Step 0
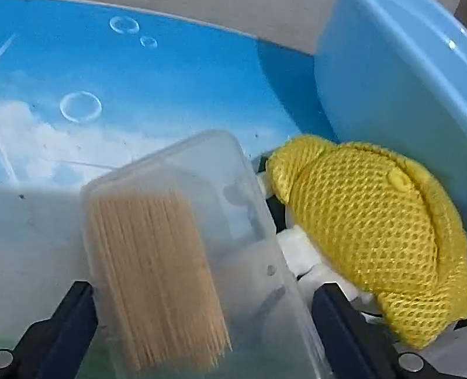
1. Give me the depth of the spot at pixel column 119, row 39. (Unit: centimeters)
20.1
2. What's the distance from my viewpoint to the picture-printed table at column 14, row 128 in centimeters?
14.3
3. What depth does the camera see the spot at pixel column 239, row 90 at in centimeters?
22.0
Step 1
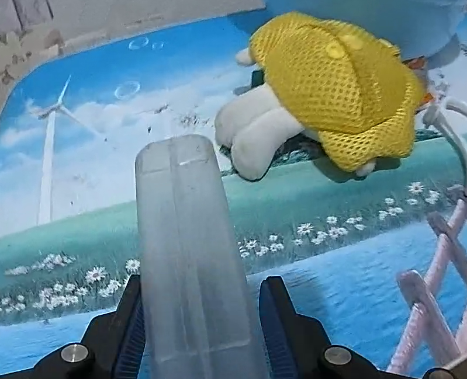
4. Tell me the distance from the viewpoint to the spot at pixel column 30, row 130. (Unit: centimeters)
24.7
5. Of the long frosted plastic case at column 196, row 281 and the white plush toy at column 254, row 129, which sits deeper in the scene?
white plush toy
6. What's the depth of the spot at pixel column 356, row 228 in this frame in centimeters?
17.8
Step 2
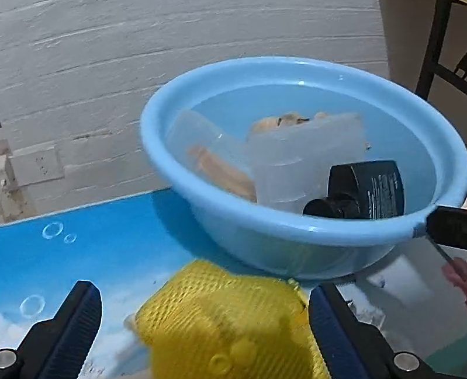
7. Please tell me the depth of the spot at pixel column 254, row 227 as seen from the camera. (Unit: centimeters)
17.5
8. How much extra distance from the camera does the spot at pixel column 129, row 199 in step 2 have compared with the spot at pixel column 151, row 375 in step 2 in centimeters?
16.1
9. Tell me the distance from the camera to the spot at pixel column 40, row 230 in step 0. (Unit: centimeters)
12.7
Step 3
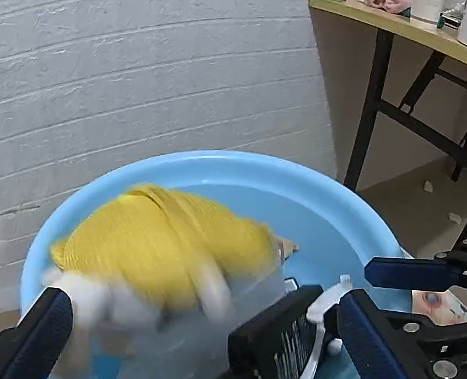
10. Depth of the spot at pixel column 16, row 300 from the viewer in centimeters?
76.5
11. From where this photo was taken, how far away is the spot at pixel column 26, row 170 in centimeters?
61.4
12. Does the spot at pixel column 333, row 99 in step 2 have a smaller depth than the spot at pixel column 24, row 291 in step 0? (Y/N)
N.
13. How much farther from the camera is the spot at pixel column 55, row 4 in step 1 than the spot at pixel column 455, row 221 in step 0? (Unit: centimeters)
49.7
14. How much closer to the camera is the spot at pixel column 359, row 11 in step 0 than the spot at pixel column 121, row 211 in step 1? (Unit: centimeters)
4.1
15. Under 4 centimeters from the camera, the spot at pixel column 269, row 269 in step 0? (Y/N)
N.
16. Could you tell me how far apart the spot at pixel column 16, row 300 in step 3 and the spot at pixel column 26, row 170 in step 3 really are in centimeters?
38.5
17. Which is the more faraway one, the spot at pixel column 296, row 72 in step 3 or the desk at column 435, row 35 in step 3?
spot at pixel column 296, row 72 in step 3
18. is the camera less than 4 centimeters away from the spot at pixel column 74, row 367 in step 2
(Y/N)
N.
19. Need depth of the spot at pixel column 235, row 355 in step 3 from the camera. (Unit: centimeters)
18.7
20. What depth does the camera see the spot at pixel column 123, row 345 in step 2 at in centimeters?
21.3
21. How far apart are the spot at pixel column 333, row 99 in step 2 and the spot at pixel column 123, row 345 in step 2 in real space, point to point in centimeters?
29.8
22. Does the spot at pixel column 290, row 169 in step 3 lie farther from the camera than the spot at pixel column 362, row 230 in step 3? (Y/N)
Y.
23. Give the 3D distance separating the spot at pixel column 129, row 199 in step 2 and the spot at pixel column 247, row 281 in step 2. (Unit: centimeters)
18.3
